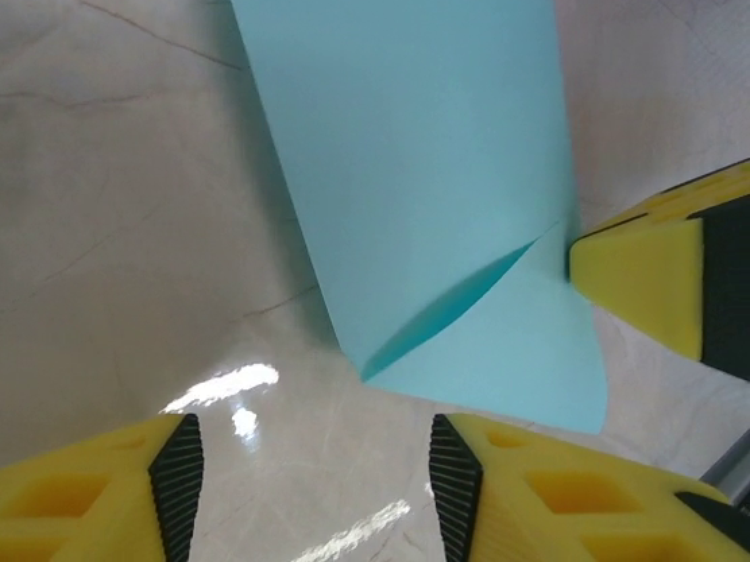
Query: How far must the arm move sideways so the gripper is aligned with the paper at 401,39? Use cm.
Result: right 2.0 centimetres
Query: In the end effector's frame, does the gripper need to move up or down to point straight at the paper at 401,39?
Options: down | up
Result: up
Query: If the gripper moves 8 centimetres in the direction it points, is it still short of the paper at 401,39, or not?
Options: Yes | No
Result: No
